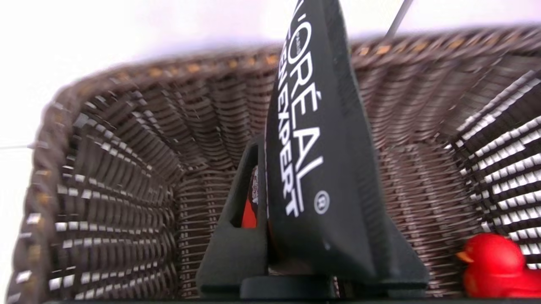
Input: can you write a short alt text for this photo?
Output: a black package with white lettering held above a dark woven basket.
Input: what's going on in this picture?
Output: a gripper is holding a black l'oréal men expert package over a brown wicker basket, with a shiny red object off to one side.
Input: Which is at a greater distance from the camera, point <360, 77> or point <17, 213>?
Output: point <17, 213>
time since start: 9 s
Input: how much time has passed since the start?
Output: 9 seconds
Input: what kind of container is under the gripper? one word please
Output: basket
